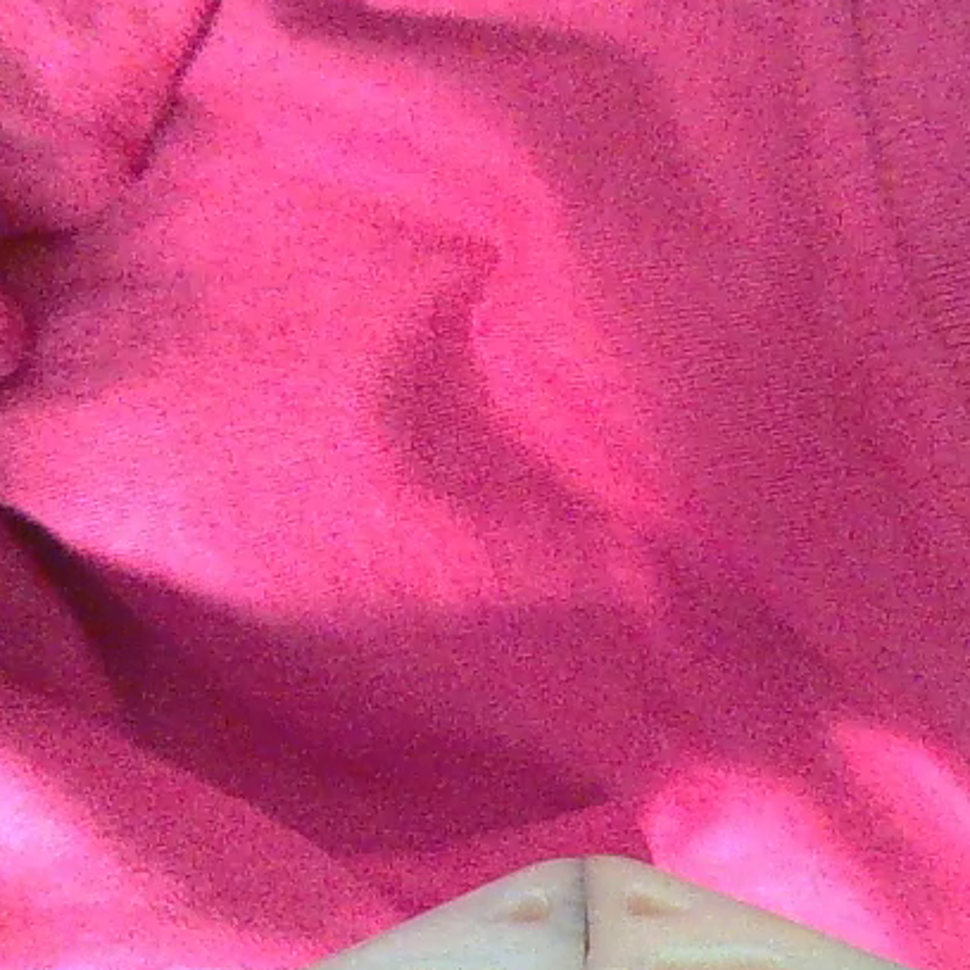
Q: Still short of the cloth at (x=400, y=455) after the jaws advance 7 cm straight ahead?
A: no
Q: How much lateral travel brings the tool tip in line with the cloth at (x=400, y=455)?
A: Something like 0.8 in to the left.
